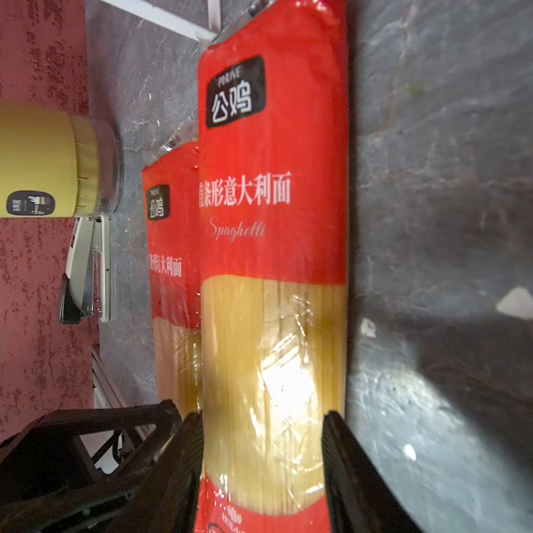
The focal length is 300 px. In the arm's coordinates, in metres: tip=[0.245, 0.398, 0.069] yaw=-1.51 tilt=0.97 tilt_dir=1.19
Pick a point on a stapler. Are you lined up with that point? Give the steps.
Stapler: pixel (89, 243)
Spot straight below the gripper: (349, 379)
Error right in the image ≈ -0.372 m
Error up in the image ≈ 0.039 m
Image right, in the arm's axes = (cos(yaw), sin(yaw)) = (cos(-1.51), sin(-1.51)) = (0.061, -0.998)
Image up, in the arm's axes = (-sin(yaw), cos(yaw)) = (0.998, 0.061)
Move = error right × image right + error up × image up = -0.372 × (0.061, -0.998) + 0.039 × (0.998, 0.061) = (0.016, 0.374) m
New position = tip + move = (0.245, 0.398) + (0.016, 0.374) = (0.261, 0.772) m
Length of the move = √(0.016² + 0.374²) = 0.374 m
Lined up (within 0.02 m)? 0.374 ≥ 0.02, so no
